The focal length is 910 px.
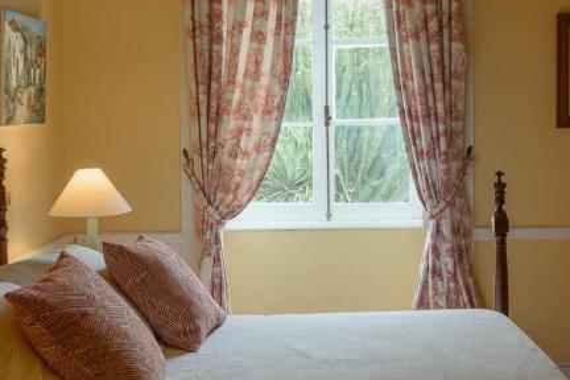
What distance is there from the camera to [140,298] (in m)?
3.45

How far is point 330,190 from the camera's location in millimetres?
5588

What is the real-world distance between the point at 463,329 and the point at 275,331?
776 mm

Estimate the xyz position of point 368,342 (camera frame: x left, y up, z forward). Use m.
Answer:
(-0.33, -0.59, 3.56)

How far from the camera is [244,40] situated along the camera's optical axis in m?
5.24

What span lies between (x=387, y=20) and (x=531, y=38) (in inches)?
34.5

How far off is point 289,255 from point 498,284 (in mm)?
1340

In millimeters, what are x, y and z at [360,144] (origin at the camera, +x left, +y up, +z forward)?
(-468, 282, 5588)

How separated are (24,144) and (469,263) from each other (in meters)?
2.60

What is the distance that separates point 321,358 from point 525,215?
2.48m

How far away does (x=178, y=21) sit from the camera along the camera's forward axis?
533cm

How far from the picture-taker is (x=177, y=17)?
5330mm

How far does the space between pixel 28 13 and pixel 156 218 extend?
4.72ft

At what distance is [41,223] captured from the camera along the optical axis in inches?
195

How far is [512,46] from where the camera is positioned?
5.33m

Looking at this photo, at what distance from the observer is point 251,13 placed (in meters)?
5.21

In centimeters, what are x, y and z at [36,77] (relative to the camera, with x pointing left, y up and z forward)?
(129, 59, 470)

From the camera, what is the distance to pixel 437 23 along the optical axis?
17.0ft
